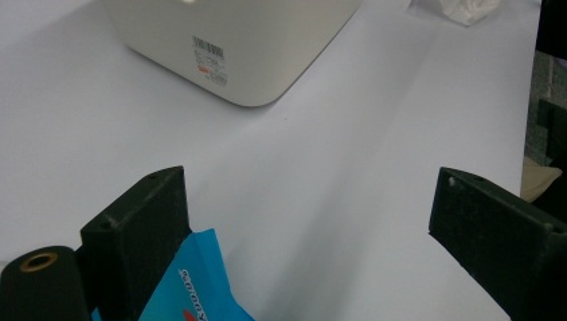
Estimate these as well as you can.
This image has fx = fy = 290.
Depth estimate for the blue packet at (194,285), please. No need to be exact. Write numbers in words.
Fourteen centimetres.
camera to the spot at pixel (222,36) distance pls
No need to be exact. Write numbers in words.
Eighteen centimetres.
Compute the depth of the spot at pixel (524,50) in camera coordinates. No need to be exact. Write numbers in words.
Thirty-two centimetres.
